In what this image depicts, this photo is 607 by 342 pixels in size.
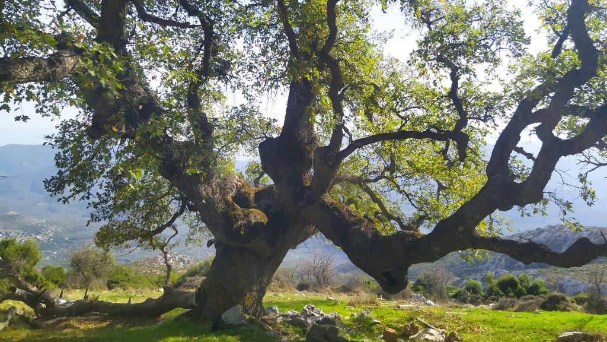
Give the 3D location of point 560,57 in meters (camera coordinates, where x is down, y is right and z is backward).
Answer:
(-3.00, 6.83, -9.38)

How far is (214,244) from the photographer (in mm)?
13469

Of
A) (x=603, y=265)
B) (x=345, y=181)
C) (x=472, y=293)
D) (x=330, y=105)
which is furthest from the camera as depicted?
(x=603, y=265)

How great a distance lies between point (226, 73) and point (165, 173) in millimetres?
4771

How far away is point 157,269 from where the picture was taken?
69.6m

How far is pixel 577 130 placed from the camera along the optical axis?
10.8 meters

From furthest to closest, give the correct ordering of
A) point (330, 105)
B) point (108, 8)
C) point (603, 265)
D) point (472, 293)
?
point (603, 265)
point (472, 293)
point (330, 105)
point (108, 8)

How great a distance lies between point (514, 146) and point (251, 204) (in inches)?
358

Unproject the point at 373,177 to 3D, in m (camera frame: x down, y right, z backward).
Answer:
(0.30, 3.13, -15.73)

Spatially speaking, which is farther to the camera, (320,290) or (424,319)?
(320,290)

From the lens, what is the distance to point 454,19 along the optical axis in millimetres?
10992

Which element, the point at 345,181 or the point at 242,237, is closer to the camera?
the point at 242,237

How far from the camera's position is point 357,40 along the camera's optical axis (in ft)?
40.0

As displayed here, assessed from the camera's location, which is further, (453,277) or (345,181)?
(453,277)

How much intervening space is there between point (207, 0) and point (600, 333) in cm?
1633

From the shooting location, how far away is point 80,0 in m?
8.90

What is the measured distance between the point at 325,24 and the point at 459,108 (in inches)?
195

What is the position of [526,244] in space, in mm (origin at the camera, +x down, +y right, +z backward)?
(1915, 5792, -9164)

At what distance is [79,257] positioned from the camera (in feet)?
105

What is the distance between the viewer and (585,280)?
38812mm

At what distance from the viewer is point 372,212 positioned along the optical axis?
15.1 metres

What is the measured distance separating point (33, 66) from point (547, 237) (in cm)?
7382

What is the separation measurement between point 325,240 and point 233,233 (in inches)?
337
